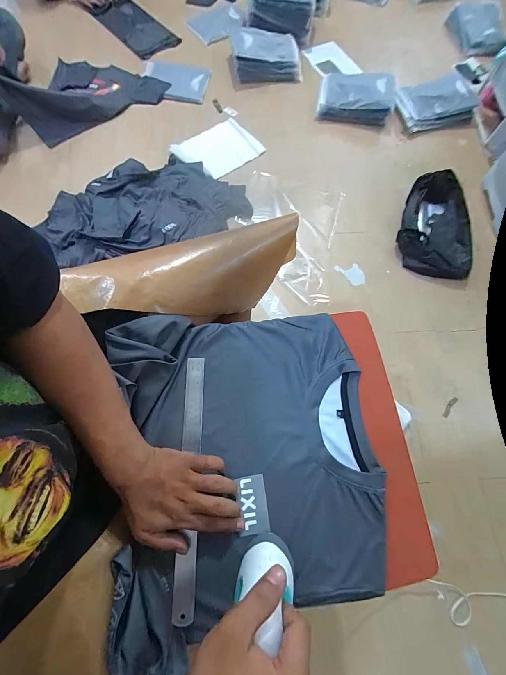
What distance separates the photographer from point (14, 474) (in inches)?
9.55

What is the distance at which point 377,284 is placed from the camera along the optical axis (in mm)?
1082

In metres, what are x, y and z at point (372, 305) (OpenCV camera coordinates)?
(0.437, -0.117, 1.048)

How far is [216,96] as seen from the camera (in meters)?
1.388

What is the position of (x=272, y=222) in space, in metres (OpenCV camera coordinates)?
(0.038, -0.218, 0.547)

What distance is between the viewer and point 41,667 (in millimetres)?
288

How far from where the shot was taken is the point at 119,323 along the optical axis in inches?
15.86

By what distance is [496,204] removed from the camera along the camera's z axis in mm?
1226

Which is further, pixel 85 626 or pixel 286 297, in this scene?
pixel 286 297

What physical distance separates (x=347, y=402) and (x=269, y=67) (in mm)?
1734

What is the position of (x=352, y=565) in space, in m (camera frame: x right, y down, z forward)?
(0.128, 0.291, 0.368)

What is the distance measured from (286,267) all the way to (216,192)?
458 millimetres

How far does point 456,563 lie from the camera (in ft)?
2.636

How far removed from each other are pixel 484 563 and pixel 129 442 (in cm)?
105.3

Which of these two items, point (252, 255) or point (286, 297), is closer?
point (252, 255)

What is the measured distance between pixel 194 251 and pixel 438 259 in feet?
3.294

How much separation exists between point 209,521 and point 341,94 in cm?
167.0

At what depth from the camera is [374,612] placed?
0.765 metres

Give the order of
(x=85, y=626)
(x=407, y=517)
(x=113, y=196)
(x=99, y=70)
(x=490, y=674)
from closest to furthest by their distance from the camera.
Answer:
(x=85, y=626), (x=407, y=517), (x=490, y=674), (x=113, y=196), (x=99, y=70)

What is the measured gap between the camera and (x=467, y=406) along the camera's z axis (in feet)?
3.031

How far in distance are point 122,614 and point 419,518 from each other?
38.4cm

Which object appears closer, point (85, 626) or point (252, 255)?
point (85, 626)

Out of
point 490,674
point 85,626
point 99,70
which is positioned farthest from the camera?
point 99,70
